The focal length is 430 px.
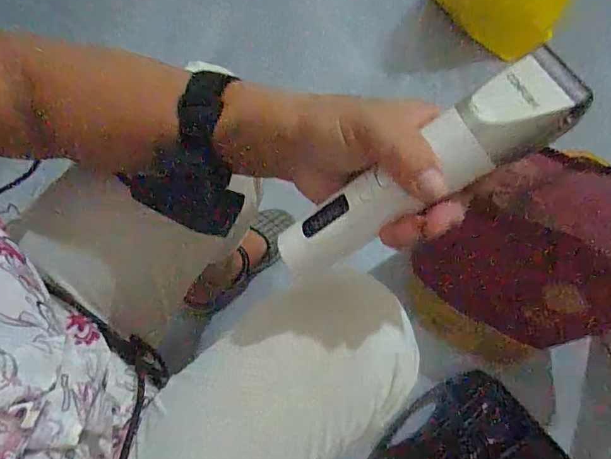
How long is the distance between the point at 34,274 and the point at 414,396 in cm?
58.2

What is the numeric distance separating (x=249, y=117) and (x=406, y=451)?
633 mm

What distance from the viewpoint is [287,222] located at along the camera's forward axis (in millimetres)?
275

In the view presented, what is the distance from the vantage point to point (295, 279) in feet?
0.963

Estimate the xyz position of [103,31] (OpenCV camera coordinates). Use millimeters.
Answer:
(-83, -82, 185)

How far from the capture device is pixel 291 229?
0.278 metres

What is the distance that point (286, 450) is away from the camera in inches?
12.26

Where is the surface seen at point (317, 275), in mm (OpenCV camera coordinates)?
(8, 31, 289)

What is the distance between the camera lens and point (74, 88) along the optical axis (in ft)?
0.719

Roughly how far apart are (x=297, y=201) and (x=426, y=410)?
1.794 feet

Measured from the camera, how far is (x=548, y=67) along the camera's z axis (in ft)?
0.642

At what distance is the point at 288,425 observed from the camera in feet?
1.028

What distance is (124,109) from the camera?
0.228 metres

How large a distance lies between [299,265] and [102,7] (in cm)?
17.6

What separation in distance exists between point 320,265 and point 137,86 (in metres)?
0.148

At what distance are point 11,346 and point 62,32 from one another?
175mm

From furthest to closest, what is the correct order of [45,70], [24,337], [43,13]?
[24,337] > [45,70] > [43,13]

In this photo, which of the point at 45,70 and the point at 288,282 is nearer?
the point at 45,70

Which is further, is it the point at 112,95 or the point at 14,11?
the point at 112,95

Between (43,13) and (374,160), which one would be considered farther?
(374,160)

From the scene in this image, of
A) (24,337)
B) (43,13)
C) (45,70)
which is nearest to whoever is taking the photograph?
(43,13)

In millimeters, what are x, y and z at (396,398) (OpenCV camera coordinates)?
(66, 122, 303)

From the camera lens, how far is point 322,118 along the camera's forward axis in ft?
0.679
